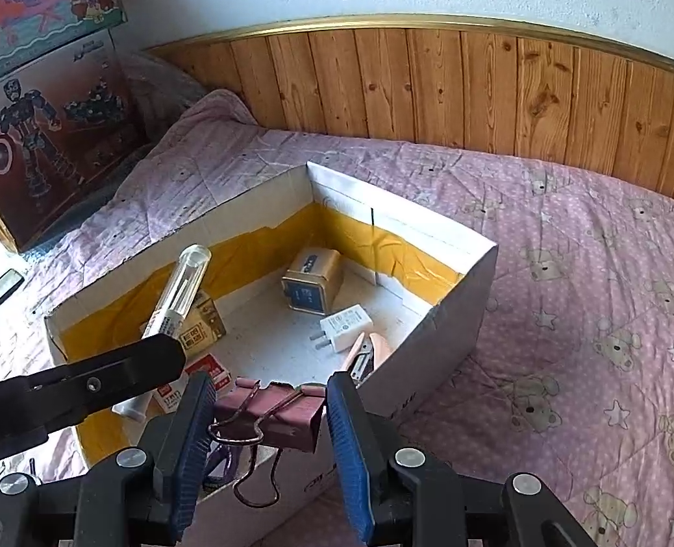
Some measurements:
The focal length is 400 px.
am i right that the spot at 205,536 is further from camera than the spot at 537,386
Write 1 for yes and 0 for no. Answer: 0
If I'm looking through this camera, how far away is the spot at 150,10? In mm, please. Digits only. Answer: 700
Say the depth of the spot at 358,78. In mm, please. Digits only. Answer: 651
Less than 300 millimeters from the camera: is that where the spot at 385,6 is? Write 1 for yes and 0 for no. Answer: 0
